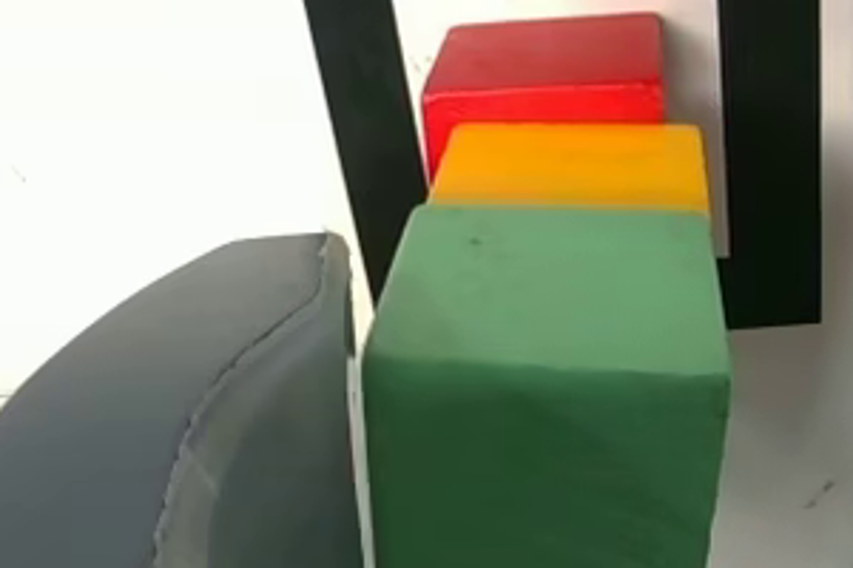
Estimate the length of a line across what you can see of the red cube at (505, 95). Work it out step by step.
True span: about 4.0 cm
Endpoints: (421, 103), (661, 82)
Span in pixels = sqrt((661 - 421)^2 + (103 - 82)^2) = 241 px
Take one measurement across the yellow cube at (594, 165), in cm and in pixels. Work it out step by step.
True span: about 3.8 cm
Endpoints: (443, 159), (704, 170)
Span in pixels = sqrt((704 - 443)^2 + (170 - 159)^2) = 261 px
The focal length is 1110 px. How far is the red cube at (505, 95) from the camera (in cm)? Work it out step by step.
Distance from the camera = focal length * true span / span in pixels = 1110 * 4.0 / 241 = 18.4 cm
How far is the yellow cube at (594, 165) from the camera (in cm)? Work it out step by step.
Distance from the camera = focal length * true span / span in pixels = 1110 * 3.8 / 261 = 16.2 cm
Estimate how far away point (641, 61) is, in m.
0.19
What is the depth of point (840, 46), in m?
0.21
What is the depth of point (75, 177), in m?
0.26
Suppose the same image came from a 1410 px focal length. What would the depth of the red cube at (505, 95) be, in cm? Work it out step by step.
Distance from the camera = focal length * true span / span in pixels = 1410 * 4.0 / 241 = 23.4 cm
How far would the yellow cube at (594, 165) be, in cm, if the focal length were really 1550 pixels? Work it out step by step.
Distance from the camera = focal length * true span / span in pixels = 1550 * 3.8 / 261 = 22.6 cm
